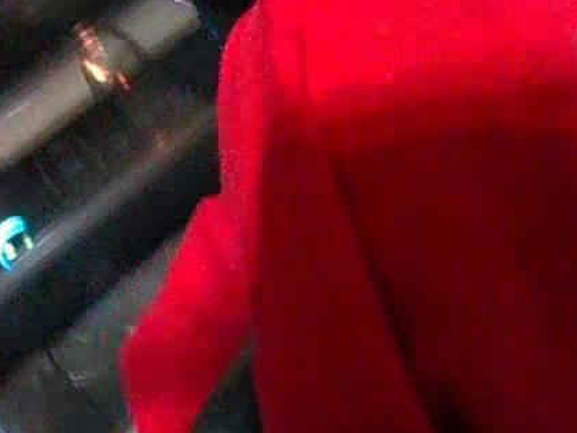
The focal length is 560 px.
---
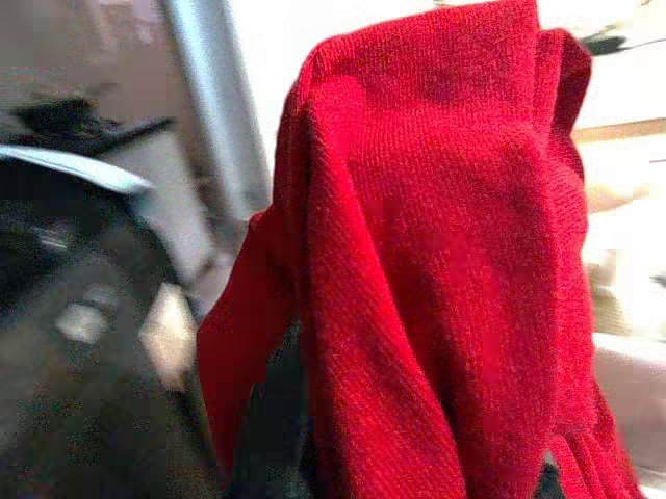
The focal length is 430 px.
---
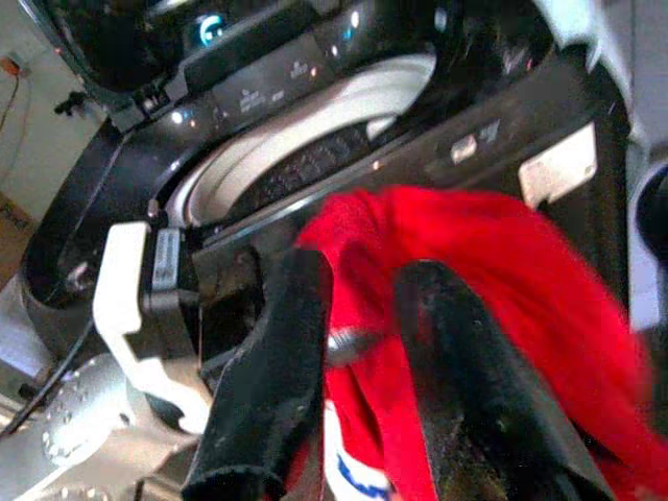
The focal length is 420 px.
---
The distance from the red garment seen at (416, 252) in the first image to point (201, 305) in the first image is 0.043 metres.
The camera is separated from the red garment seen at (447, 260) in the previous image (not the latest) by 0.060 metres.
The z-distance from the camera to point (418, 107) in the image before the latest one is 0.068 metres.
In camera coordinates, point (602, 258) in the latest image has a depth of 0.395 metres.
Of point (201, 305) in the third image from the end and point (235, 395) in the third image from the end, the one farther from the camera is point (201, 305) in the third image from the end.
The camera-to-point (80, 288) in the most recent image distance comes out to 0.382 metres.
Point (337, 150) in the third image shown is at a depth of 0.711 metres.
